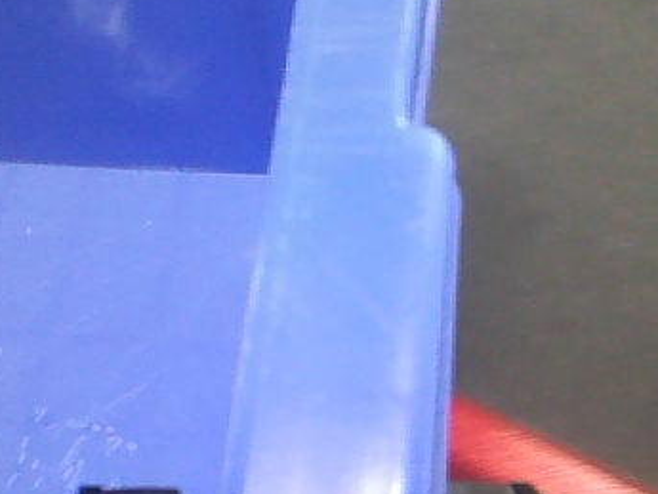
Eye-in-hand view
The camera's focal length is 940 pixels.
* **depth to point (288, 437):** 10.8 centimetres
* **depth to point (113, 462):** 27.0 centimetres
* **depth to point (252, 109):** 28.7 centimetres
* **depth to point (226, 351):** 28.7 centimetres
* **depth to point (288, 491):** 10.4 centimetres
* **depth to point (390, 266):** 11.3 centimetres
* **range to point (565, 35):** 67.5 centimetres
